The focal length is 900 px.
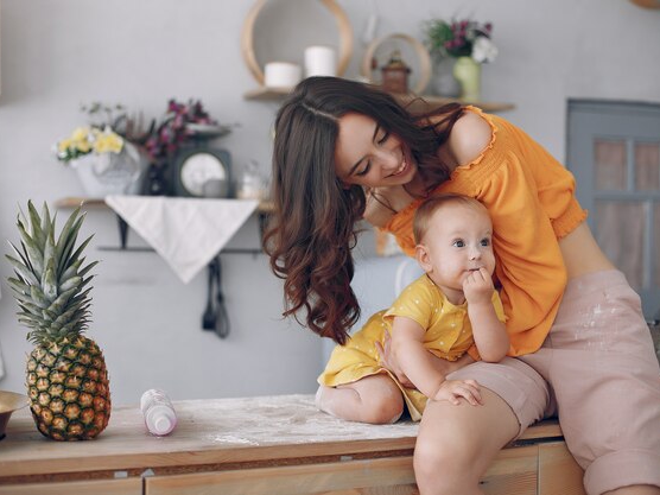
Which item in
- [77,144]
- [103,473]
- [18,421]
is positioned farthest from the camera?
[77,144]

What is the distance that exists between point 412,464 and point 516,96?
2.81m

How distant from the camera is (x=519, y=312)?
189cm

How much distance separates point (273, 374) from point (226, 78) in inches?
48.8

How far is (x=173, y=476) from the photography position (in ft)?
5.01

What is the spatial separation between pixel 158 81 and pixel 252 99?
38cm

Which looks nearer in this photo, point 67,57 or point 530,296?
point 530,296

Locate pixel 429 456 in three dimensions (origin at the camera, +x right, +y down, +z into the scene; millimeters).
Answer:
(176, 372, 1596)

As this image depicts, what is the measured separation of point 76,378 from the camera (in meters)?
1.57

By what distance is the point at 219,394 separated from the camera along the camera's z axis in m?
3.68

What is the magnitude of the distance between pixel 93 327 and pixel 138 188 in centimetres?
56

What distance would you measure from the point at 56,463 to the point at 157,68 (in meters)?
2.37

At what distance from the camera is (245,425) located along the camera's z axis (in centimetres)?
177

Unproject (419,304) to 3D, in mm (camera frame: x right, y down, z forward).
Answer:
(181, 115, 1813)

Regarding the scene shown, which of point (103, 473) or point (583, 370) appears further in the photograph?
point (583, 370)

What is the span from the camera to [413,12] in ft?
13.0

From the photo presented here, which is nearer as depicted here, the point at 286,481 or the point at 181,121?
the point at 286,481

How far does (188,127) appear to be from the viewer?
11.3 ft

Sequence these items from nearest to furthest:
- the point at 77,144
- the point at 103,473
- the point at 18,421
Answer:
the point at 103,473 < the point at 18,421 < the point at 77,144

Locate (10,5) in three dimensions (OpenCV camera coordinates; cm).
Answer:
(-119, -90, 337)

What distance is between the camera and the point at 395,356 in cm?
184

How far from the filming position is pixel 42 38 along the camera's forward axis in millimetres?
3412

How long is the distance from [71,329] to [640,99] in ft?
11.7
